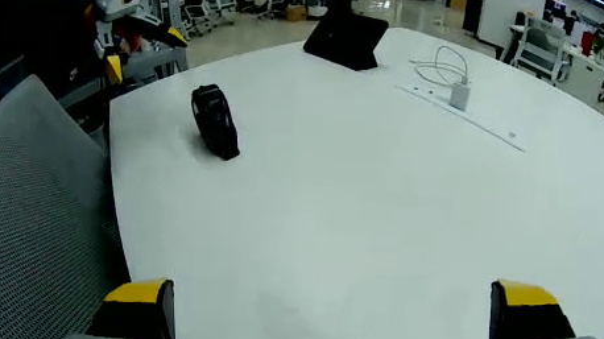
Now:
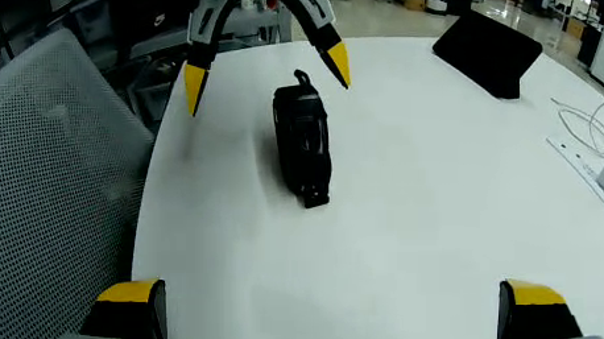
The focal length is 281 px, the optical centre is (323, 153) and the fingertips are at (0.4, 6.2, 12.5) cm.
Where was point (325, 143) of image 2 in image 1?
[228, 116]
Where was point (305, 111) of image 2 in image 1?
[213, 97]
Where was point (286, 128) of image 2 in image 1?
[204, 111]
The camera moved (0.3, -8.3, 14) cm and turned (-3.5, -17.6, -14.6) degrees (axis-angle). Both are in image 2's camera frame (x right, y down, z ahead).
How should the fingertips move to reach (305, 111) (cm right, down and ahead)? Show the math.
Same point in image 1: (213, 97)
Lens distortion: too large to triangulate
Depth ≈ 23.8 cm
Right of the camera = (x − centre x) × depth ÷ focal length = (305 − 323) × 23.8 ÷ 281 = -1.5 cm
Down from the camera = (y − centre y) × depth ÷ focal length = (111 − 153) × 23.8 ÷ 281 = -3.6 cm
From the fingertips = (right, down, depth) − fingertips = (-1.5, -3.6, 23.8) − (0.4, 6.2, 12.5) = (-1.9, -9.8, 11.3) cm
Between the fingers? no
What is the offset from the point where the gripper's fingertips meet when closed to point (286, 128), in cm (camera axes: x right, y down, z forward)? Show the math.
Same point in image 1: (204, 111)
Lens distortion: too large to triangulate
Depth ≈ 23.8 cm
Right of the camera = (x − centre x) × depth ÷ focal length = (286 − 323) × 23.8 ÷ 281 = -3.1 cm
Down from the camera = (y − centre y) × depth ÷ focal length = (128 − 153) × 23.8 ÷ 281 = -2.1 cm
From the fingertips = (right, down, depth) − fingertips = (-3.1, -2.1, 23.8) − (0.4, 6.2, 12.5) = (-3.5, -8.3, 11.3) cm
Between the fingers? no
